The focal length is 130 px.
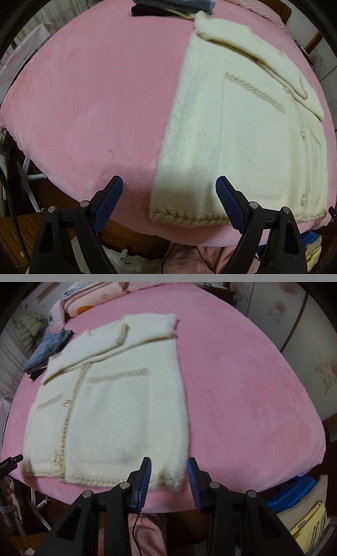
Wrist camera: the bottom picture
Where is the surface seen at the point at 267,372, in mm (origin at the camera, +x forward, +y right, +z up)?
(219, 235, 129)

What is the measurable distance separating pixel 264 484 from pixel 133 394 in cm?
26.5

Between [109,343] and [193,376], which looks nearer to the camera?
[193,376]

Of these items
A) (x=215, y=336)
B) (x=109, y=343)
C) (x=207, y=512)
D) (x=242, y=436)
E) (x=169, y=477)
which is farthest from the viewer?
(x=109, y=343)

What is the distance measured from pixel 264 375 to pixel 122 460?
32.8cm

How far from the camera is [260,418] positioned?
184 mm

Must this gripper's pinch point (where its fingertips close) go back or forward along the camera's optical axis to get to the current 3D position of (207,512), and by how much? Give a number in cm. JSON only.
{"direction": "back", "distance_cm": 6.5}

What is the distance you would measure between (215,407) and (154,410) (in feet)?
0.325

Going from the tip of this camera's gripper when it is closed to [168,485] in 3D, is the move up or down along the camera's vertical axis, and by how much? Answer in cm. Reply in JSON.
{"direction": "down", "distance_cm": 3.7}

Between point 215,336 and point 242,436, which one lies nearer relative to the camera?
point 242,436

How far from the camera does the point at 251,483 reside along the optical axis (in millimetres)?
151

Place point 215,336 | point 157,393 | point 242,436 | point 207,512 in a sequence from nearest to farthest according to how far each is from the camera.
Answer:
point 207,512
point 242,436
point 157,393
point 215,336

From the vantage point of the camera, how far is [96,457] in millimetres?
172

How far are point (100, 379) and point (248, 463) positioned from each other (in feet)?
1.056

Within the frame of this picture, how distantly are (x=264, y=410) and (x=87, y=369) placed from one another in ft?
1.393

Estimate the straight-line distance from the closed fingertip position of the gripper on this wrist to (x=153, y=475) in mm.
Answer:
43

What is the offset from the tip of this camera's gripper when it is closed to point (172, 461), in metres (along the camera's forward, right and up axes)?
(0.031, 0.004, -0.006)

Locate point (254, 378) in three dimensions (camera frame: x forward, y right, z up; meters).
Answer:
(0.216, 0.181, 0.104)

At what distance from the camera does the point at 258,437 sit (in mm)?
173

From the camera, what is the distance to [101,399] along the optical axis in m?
0.214

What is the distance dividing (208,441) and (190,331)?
311mm

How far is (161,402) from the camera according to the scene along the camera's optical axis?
0.662ft

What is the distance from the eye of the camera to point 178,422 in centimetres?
18.4

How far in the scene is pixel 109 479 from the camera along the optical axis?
159 millimetres

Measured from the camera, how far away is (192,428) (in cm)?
19.1

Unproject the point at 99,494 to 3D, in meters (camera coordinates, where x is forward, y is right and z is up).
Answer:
(0.068, -0.046, -0.045)

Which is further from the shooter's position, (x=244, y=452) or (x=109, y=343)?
(x=109, y=343)
